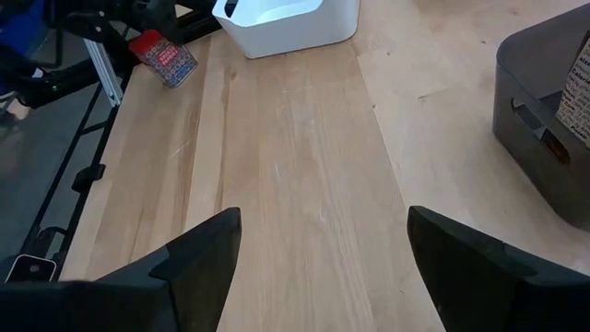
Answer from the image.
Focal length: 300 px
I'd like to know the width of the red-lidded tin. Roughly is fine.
5 cm
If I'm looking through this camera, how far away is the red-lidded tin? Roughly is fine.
47 cm
